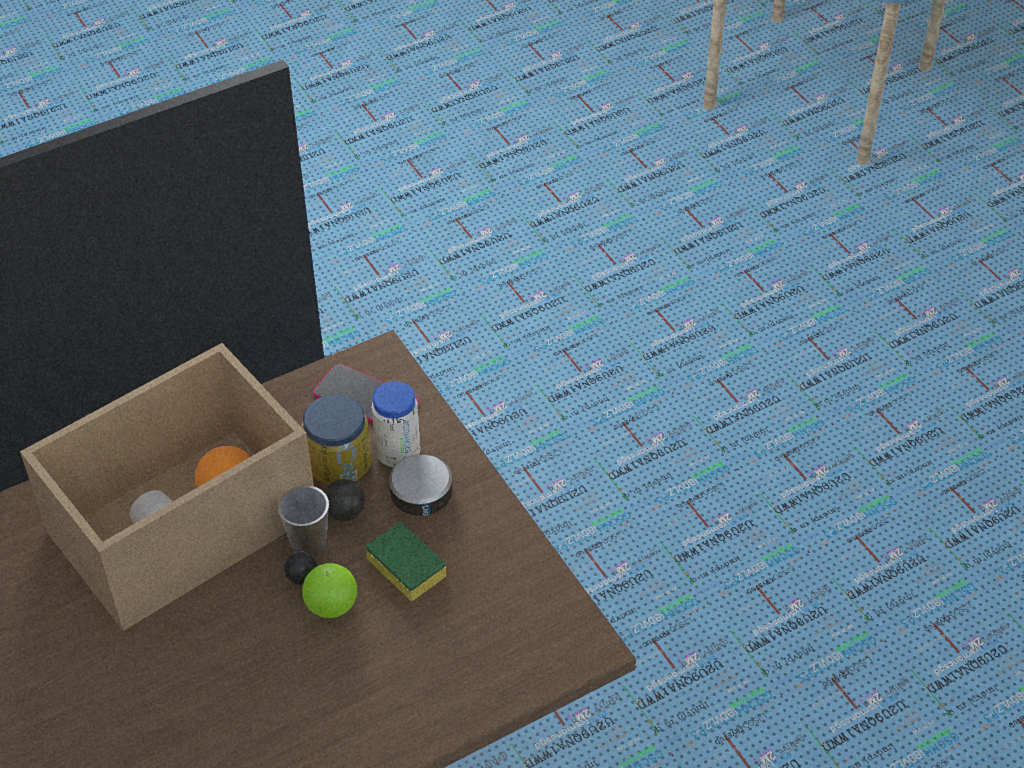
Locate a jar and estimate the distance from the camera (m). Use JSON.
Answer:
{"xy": [337, 438], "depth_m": 2.314}

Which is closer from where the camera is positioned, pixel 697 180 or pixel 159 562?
pixel 159 562

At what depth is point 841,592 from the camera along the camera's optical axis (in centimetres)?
313.2

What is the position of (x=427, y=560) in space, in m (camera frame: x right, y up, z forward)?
(-0.110, -0.229, 2.266)

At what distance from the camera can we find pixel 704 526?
10.600 feet

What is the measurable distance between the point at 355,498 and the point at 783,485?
3.998 ft

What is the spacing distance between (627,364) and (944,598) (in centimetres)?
78.3

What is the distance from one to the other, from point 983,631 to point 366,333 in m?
1.338

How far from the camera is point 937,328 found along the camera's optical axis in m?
3.564

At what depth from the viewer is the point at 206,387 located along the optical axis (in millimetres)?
2348

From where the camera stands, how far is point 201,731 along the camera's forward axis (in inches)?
83.97

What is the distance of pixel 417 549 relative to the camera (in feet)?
7.474

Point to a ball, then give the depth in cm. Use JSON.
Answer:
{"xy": [345, 499], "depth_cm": 230.5}

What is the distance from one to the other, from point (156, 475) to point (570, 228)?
1570 millimetres

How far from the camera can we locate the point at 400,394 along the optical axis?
2.337 metres

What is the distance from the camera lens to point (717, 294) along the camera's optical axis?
3.630 m

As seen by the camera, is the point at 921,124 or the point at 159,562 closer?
the point at 159,562

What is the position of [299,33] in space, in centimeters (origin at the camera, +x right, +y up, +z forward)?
(-51.3, 84.6, 421.8)

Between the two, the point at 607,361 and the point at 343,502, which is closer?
the point at 343,502
